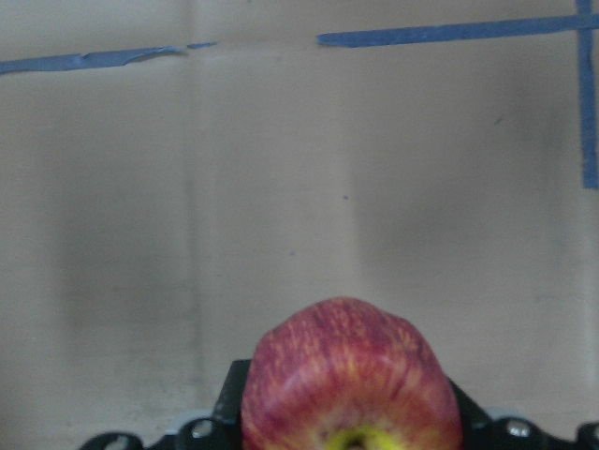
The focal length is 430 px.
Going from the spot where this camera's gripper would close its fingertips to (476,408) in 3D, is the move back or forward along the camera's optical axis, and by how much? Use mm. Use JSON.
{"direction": "back", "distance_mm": 44}

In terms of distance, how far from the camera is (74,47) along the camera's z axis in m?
0.273

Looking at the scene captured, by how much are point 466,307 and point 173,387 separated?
0.191 metres

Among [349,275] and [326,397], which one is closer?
[326,397]

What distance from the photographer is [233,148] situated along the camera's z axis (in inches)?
10.70

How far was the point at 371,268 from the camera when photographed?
0.271 m

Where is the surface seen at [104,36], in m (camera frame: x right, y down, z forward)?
(-0.127, -0.117, 0.273)

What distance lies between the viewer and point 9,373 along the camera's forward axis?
0.905 feet

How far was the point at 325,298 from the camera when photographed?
0.272 meters

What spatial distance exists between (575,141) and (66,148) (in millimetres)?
319

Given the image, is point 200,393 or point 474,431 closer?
point 474,431

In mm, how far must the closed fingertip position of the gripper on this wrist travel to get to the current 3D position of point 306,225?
126

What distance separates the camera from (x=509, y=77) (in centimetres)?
26.8

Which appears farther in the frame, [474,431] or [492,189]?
[492,189]

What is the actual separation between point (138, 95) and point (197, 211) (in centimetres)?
8.2

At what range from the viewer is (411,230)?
27.0cm

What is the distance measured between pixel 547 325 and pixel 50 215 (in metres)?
0.321

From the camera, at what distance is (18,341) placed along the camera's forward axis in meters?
0.276

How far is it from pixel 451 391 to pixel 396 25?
228 millimetres

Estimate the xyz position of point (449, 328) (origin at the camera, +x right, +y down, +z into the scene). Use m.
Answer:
(0.090, 0.067, 0.270)

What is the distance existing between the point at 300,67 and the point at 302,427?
222mm

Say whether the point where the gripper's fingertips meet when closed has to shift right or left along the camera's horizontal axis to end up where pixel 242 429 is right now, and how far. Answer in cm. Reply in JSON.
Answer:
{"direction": "left", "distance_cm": 2.7}

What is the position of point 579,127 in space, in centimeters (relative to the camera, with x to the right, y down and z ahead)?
(17.0, -5.8, 26.7)

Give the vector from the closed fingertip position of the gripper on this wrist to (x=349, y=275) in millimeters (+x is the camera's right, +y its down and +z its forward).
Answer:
(17, -27, 112)

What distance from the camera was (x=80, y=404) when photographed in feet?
0.903
